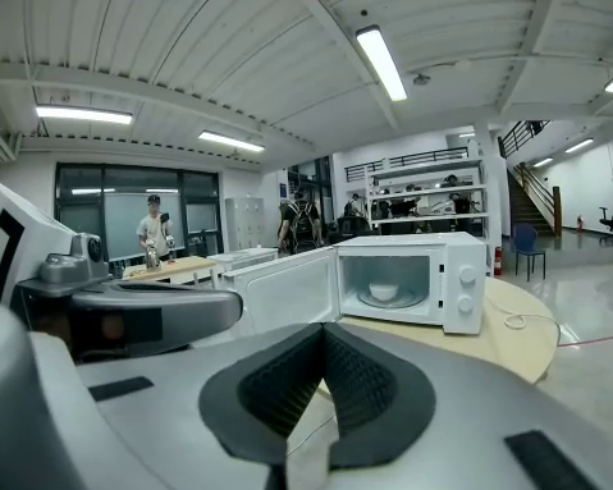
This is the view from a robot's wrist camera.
- the bowl depth: 2.0 feet
